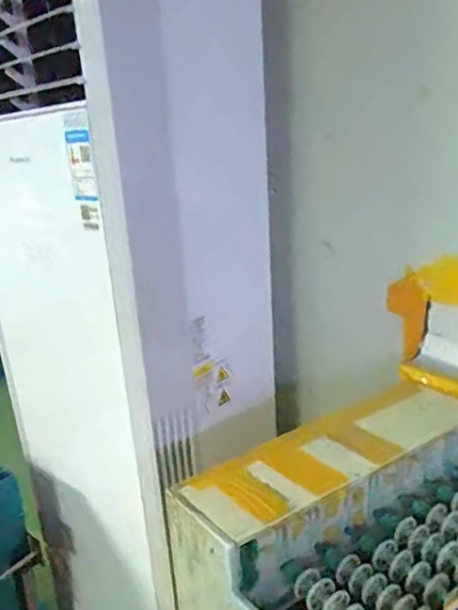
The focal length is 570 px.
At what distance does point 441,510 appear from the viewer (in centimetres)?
81.1

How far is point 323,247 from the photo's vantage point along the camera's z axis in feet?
4.589

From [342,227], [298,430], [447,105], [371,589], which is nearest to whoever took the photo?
[371,589]

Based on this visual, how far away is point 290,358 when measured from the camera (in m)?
1.468

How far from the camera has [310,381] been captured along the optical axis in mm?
1468

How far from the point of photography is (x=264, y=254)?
1.390 m

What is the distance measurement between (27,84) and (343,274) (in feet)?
2.655

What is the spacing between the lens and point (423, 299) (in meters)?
1.100

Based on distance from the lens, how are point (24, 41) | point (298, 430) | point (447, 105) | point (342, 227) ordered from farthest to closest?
1. point (342, 227)
2. point (447, 105)
3. point (24, 41)
4. point (298, 430)

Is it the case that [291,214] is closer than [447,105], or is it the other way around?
[447,105]

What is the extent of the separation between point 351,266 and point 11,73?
2.769 feet

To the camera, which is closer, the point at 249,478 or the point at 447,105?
the point at 249,478

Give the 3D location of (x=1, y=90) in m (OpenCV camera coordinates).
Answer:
(-0.455, -0.424, 1.127)

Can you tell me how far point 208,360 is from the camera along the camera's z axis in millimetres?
1138

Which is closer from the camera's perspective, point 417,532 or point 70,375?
point 417,532

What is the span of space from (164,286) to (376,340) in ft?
2.003

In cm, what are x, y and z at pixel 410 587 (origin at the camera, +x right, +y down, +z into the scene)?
(21.1, 33.4, 67.9)

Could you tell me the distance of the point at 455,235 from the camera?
1292 millimetres

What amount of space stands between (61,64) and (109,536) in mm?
1290

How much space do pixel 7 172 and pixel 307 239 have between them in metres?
0.692

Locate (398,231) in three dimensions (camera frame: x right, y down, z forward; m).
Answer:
(0.376, -0.161, 1.369)

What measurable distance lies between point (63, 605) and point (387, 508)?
121.2 centimetres

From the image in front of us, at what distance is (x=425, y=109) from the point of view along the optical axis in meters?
1.255
